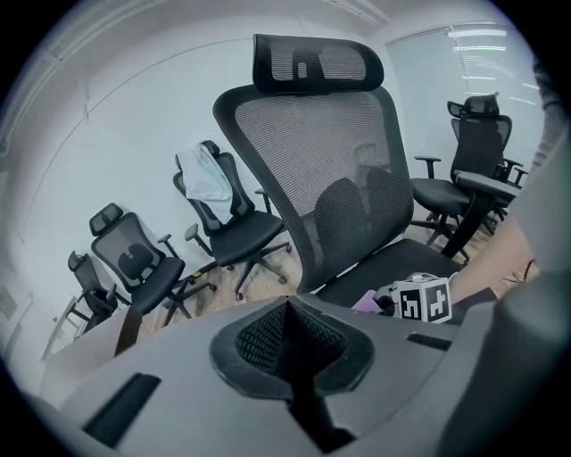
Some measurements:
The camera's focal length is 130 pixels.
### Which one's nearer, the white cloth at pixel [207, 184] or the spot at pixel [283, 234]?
the white cloth at pixel [207, 184]

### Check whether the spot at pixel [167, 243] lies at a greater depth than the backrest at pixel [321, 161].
yes

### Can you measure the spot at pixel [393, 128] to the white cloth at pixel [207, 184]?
roughly 1101 mm

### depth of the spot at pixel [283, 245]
roughly 1268 mm

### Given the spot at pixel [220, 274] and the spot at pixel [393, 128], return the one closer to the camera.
the spot at pixel [393, 128]

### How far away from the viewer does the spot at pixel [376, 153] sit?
roughly 296 mm

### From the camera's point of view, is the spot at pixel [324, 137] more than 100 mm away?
yes

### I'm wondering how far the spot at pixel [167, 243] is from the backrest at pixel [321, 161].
roughly 1221 mm

